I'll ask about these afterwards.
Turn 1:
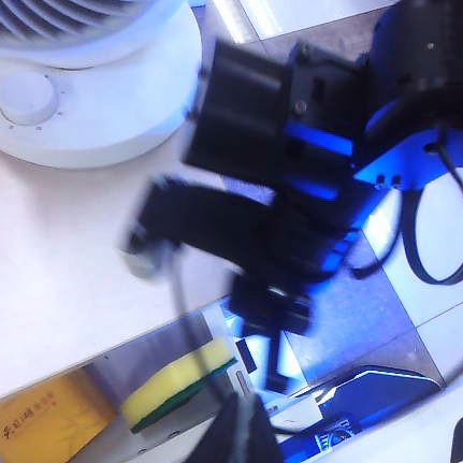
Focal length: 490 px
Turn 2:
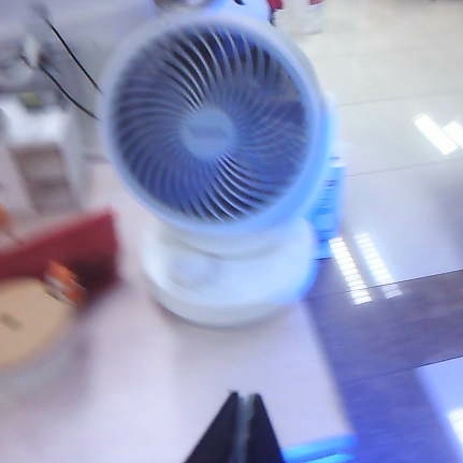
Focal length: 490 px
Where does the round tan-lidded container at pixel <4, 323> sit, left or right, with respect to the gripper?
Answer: left
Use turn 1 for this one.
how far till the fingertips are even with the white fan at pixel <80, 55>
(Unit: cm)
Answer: 22.6 cm
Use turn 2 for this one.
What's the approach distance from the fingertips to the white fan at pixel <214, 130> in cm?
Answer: 32.9 cm
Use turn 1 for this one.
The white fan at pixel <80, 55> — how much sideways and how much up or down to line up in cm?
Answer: left: 11.7 cm; up: 1.8 cm
